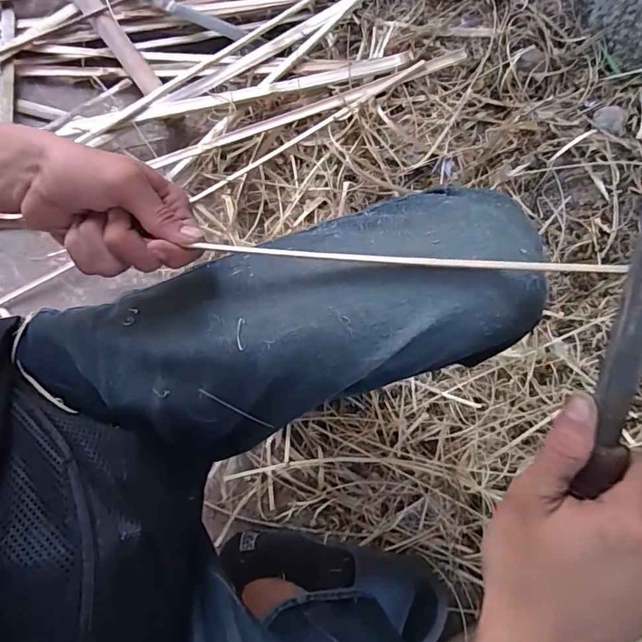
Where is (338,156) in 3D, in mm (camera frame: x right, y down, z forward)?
(33, -297, 822)

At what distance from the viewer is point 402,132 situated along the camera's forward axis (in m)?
0.82

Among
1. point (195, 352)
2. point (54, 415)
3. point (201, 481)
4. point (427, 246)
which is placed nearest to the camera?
point (427, 246)

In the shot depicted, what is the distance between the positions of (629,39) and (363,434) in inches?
33.16

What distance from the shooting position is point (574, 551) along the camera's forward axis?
0.785ft

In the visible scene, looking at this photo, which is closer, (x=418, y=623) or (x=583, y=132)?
(x=418, y=623)

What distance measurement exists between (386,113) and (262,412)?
0.65 m

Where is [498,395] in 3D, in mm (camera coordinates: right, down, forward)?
(275, 111, 738)

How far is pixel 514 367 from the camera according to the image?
73.8 cm

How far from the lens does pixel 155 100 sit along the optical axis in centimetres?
84.1

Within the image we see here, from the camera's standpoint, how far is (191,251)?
32.6cm

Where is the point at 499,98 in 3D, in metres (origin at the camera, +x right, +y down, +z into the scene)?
(0.334, -0.415, 0.829)

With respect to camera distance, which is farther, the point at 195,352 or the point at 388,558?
the point at 388,558

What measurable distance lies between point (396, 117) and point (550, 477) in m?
0.73

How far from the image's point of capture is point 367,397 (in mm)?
778

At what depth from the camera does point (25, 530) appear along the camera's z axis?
33.5cm

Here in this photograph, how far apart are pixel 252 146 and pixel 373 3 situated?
0.39 m

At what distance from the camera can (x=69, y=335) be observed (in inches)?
15.99

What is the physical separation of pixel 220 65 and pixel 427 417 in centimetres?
74.5

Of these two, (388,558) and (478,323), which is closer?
(478,323)

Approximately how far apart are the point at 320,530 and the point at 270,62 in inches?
32.55

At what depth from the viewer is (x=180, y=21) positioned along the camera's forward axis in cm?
91.6

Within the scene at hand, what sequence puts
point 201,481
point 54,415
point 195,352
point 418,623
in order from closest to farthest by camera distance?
point 195,352, point 54,415, point 201,481, point 418,623
